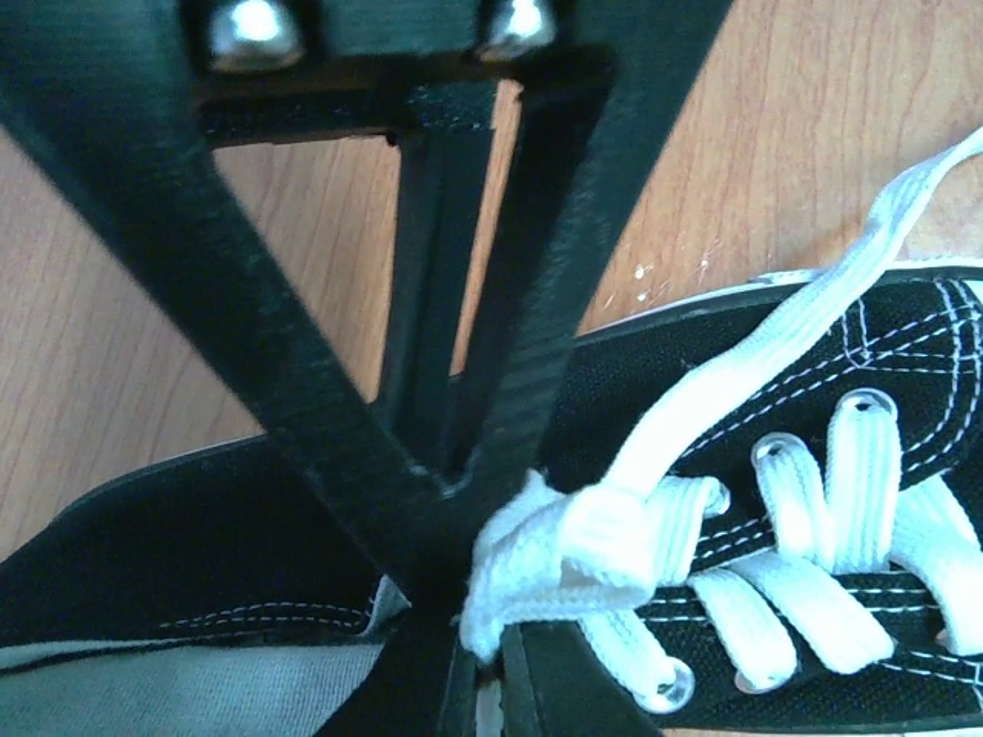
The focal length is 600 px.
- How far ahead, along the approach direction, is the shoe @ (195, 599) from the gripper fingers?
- 15 millimetres.
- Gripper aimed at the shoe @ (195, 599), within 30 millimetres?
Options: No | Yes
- No
